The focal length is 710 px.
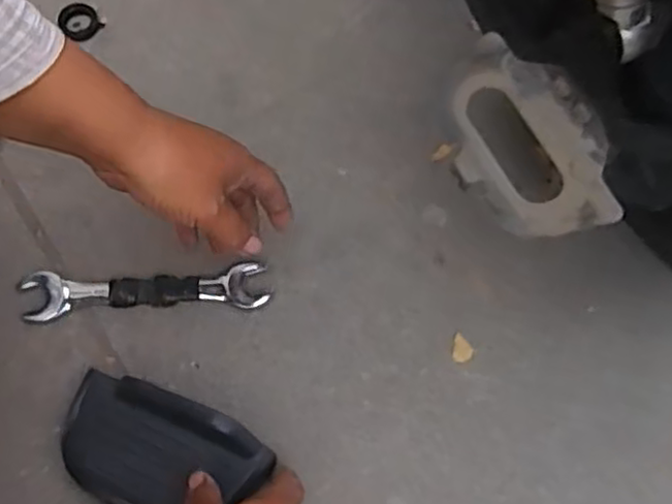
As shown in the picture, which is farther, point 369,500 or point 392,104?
point 392,104

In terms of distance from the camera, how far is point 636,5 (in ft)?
1.170

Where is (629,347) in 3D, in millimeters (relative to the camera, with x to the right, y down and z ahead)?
(226, 75, 573)

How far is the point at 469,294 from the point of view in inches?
23.11

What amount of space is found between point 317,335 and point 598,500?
23.6 cm

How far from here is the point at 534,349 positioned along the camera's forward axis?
568 mm

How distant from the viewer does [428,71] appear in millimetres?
654

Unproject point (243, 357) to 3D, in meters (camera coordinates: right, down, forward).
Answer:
(-0.073, 0.083, 0.548)

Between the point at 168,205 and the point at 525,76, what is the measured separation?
0.765ft

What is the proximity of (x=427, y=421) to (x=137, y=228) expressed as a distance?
28.2 cm

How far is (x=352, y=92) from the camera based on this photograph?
2.153 ft

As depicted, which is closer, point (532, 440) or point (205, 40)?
point (532, 440)

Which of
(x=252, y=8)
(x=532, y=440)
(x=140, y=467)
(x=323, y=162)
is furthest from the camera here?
(x=252, y=8)

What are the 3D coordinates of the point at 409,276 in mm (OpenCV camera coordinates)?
(59, 20, 590)

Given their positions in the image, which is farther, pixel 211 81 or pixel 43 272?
pixel 211 81

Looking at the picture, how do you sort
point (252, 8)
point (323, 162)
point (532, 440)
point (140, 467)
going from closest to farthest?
point (140, 467), point (532, 440), point (323, 162), point (252, 8)

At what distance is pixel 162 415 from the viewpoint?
1.622 ft

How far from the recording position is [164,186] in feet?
1.304

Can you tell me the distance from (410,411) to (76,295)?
0.283 metres

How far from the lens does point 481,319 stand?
22.75 inches

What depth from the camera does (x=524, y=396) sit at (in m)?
0.550

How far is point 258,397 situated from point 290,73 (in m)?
0.307

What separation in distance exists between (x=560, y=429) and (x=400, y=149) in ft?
0.866
